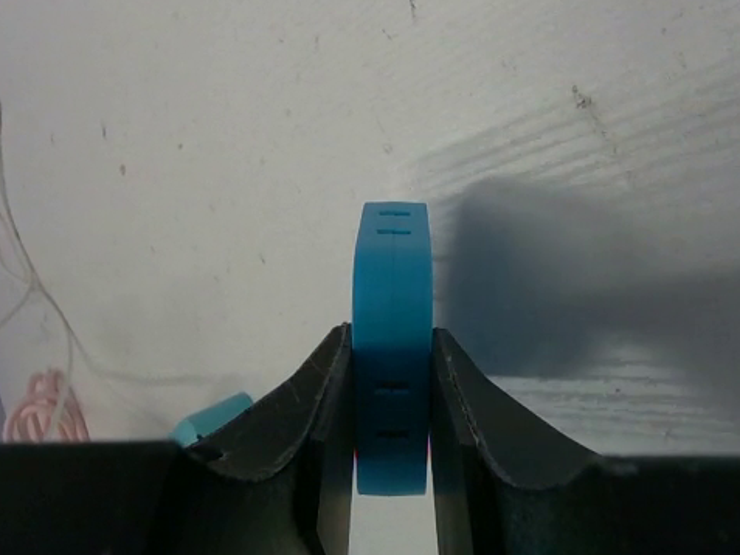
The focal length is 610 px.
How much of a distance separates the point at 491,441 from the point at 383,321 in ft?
0.164

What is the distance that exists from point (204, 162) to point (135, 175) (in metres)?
0.074

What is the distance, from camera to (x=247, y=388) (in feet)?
0.953

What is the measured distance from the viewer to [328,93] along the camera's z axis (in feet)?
0.659

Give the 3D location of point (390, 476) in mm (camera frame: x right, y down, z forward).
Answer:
(5, 44, 136)

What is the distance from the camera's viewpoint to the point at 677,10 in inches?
4.68

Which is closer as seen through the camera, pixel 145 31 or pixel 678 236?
pixel 678 236

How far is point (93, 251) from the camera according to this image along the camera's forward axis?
15.68 inches

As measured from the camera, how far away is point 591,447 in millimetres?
159

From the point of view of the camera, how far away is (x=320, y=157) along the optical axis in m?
0.211

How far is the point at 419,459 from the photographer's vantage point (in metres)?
0.134

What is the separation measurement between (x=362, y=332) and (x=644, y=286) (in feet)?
0.219

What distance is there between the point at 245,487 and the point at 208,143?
0.237 metres

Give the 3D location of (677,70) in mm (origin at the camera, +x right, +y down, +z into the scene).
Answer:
(63, -43, 122)

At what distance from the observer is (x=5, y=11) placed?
41.6 centimetres

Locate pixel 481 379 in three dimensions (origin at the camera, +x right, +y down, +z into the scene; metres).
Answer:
(0.020, 0.018, 0.107)

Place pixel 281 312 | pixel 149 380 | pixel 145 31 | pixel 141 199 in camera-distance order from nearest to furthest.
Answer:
pixel 281 312 < pixel 145 31 < pixel 141 199 < pixel 149 380

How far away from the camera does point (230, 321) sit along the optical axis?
286mm

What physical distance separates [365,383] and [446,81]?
0.087m

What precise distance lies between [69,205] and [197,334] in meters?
0.168

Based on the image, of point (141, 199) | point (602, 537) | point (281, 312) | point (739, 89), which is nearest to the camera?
point (602, 537)

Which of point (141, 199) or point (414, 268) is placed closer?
point (414, 268)

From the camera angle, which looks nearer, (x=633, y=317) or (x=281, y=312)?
(x=633, y=317)
